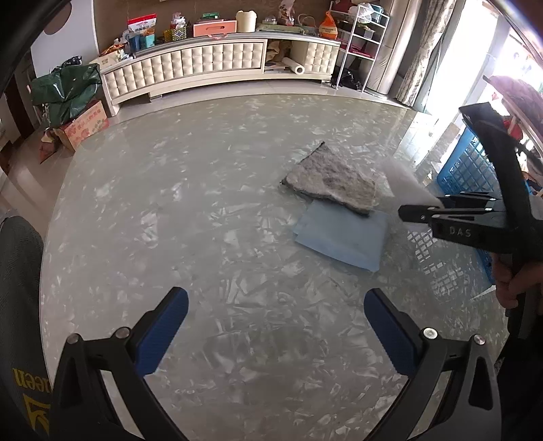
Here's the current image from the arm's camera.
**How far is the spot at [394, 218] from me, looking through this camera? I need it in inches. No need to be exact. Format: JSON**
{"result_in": 8}

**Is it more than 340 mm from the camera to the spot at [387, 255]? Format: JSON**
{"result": false}

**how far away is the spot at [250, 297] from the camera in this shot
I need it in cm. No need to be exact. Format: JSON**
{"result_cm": 15}

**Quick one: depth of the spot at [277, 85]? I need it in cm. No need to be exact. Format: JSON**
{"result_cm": 122}

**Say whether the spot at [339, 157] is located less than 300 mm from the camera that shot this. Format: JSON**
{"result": true}

